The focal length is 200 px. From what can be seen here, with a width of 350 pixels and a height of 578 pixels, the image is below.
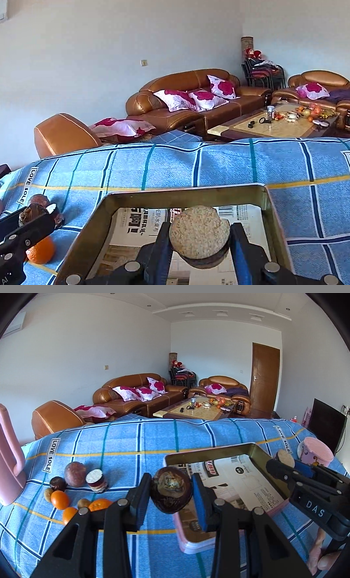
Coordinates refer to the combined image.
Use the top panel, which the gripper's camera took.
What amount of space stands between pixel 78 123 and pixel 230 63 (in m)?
3.355

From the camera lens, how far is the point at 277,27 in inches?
128.55

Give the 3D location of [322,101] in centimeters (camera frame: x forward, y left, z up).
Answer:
(235.4, -210.5, 70.4)

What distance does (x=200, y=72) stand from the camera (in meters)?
3.022

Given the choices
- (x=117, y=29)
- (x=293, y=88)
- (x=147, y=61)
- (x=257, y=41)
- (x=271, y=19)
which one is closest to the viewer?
(x=117, y=29)

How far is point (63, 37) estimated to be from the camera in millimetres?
1888

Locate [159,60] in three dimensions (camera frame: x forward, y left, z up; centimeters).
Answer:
(278.6, 25.3, 120.6)

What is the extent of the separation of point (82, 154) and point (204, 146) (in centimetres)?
24.7

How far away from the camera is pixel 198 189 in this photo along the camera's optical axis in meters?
0.230

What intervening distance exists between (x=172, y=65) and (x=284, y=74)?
2.285 meters

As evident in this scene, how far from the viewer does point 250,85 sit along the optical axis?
11.801 ft

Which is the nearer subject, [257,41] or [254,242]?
[254,242]

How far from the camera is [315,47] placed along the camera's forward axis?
112.45 inches

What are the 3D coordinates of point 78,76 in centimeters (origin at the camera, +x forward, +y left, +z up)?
(211.8, 115.8, 81.1)

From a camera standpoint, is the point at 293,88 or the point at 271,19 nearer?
the point at 293,88

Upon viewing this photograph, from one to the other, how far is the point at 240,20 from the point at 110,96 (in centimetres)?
334.4

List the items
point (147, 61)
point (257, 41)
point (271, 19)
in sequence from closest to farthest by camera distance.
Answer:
1. point (147, 61)
2. point (271, 19)
3. point (257, 41)

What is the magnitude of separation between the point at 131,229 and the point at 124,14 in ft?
9.386

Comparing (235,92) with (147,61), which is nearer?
(147,61)

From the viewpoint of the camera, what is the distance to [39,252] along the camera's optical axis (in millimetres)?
191

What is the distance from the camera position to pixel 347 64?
97.48 inches

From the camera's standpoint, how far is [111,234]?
23.6 centimetres

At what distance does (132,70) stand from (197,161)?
8.401 feet
